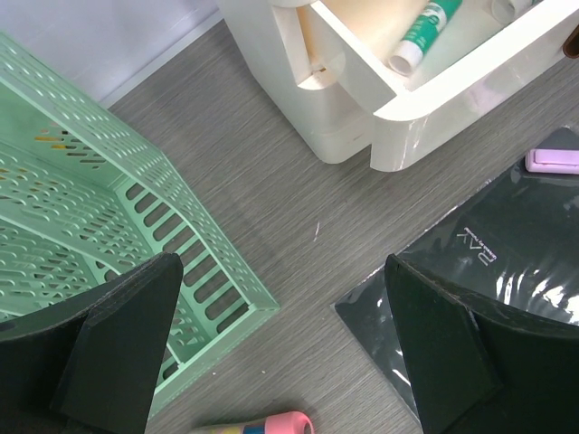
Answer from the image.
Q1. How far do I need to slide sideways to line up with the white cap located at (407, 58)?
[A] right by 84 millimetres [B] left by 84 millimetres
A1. [A]

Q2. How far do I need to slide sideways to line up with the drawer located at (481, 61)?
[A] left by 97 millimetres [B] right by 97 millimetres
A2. [B]

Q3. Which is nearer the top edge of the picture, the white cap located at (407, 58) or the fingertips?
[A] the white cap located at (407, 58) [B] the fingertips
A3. [A]

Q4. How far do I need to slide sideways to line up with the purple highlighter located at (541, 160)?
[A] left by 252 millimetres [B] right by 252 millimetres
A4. [B]

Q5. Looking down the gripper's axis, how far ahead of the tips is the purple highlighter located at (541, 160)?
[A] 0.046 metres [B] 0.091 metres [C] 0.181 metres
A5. [C]

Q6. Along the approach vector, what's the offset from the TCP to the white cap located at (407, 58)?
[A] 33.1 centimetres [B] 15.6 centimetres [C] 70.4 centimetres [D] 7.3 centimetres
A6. [B]

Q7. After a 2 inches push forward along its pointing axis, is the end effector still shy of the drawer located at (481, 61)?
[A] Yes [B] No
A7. [A]

